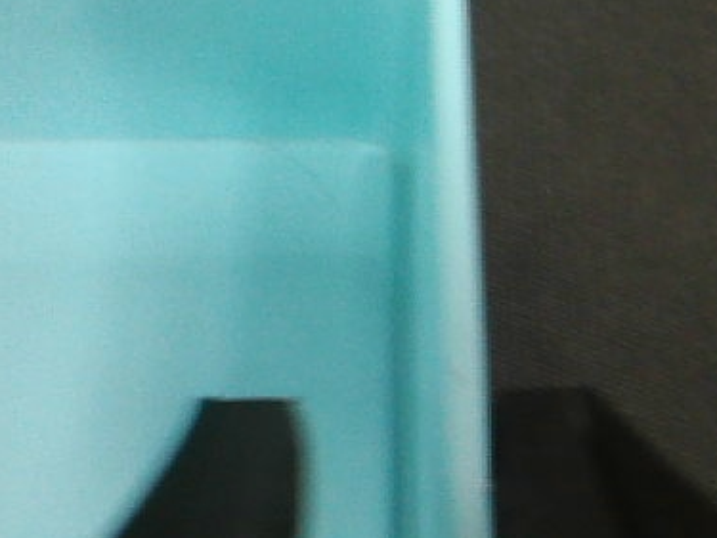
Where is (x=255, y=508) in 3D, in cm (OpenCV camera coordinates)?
(-0.9, 2.1, 8.7)

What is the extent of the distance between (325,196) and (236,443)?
141 millimetres

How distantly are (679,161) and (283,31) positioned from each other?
0.11 m

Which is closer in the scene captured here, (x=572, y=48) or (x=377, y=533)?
(x=377, y=533)

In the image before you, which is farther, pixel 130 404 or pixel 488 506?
pixel 130 404

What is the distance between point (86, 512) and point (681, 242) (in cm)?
15.2

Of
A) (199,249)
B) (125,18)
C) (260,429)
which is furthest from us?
(199,249)

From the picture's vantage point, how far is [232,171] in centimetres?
23.2

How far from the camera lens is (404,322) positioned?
0.23 meters

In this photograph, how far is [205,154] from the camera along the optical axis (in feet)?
0.76

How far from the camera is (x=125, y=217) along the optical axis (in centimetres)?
23.0

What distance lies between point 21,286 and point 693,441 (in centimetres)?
15.9

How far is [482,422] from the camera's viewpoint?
0.11 m

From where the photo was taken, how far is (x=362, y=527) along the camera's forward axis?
0.22 metres

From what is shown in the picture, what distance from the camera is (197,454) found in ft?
0.31

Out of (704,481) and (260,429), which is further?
(704,481)

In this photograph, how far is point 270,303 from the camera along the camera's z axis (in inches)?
8.80

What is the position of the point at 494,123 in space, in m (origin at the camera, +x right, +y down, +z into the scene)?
(0.036, -0.038, 0.247)

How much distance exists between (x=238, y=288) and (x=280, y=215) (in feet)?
0.07

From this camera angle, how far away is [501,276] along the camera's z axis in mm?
234

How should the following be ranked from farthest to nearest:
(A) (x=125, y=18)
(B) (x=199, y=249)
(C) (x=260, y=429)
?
(B) (x=199, y=249)
(A) (x=125, y=18)
(C) (x=260, y=429)

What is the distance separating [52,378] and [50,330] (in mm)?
11

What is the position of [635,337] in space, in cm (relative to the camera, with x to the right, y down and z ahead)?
(6.6, 1.6, 22.6)
